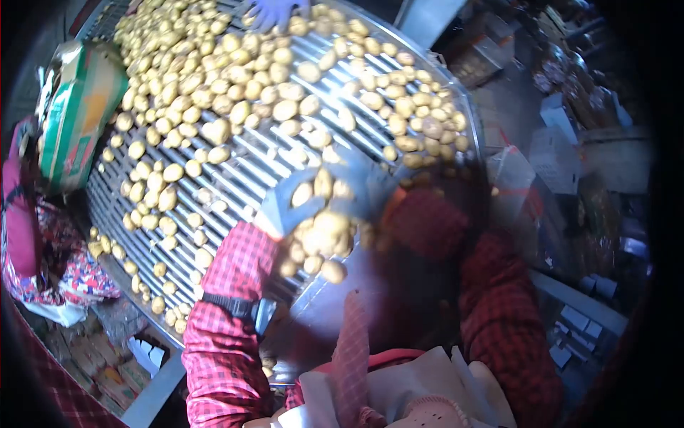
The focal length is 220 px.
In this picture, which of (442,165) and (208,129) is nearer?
(208,129)

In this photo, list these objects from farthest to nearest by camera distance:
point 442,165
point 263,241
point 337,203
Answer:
1. point 442,165
2. point 337,203
3. point 263,241

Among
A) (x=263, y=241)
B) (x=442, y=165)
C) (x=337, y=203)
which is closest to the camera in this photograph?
(x=263, y=241)

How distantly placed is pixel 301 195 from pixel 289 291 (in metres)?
0.23

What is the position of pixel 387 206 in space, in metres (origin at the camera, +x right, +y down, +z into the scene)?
(0.095, -0.008, 0.349)

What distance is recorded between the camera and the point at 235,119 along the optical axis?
385 millimetres

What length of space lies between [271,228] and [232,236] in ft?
0.22

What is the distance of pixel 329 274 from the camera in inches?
17.13

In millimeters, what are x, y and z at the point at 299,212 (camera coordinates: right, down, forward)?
(-48, 1, 347)

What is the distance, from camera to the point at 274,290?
46.9cm

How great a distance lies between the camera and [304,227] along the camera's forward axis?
0.40 meters

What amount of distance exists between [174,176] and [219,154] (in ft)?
0.41

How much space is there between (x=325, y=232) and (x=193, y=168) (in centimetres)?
32.1

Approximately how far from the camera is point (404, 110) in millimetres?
411

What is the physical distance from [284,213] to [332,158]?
0.474ft

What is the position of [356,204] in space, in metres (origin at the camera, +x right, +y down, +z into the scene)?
(0.045, -0.013, 0.369)

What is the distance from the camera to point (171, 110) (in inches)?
13.63

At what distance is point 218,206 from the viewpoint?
0.44 metres

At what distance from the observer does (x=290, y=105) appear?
0.39m

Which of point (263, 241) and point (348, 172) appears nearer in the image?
point (263, 241)

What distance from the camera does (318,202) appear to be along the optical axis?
0.35 m

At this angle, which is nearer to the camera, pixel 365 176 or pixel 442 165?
pixel 365 176

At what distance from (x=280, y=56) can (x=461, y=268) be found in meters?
0.53
